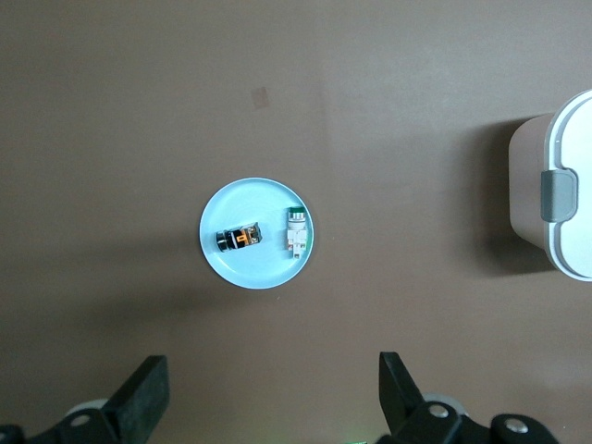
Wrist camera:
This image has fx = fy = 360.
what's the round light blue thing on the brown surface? it's a plate with two small items on it.
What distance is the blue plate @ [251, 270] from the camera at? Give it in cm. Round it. 61 cm.
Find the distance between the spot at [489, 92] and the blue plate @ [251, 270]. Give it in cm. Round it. 48 cm.
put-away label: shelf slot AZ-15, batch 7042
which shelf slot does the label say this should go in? slot az-15
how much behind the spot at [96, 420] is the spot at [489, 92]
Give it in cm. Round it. 45 cm.
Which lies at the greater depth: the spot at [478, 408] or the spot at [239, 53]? The spot at [478, 408].
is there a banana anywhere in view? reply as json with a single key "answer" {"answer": "no"}
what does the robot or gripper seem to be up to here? it seems to be moving small items onto or off a plate.
